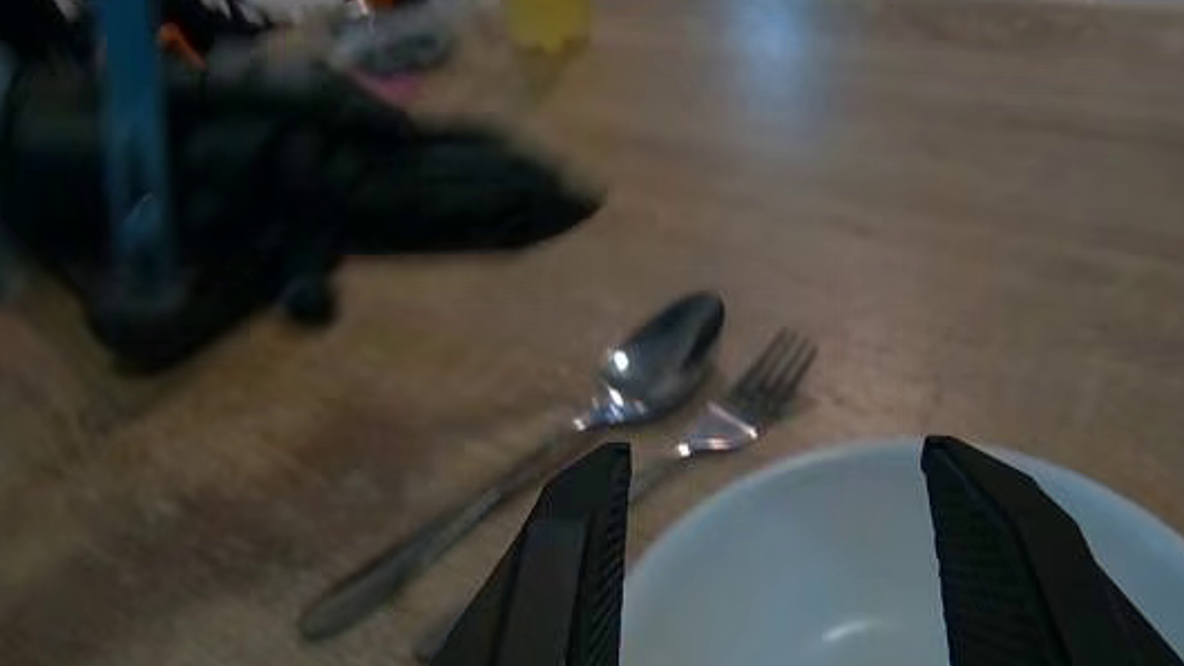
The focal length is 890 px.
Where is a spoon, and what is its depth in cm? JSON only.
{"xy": [651, 374], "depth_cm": 31.6}
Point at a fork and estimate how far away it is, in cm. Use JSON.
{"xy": [756, 401], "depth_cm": 30.9}
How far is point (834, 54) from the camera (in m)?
0.514
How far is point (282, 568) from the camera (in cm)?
28.9
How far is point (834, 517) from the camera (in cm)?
21.8
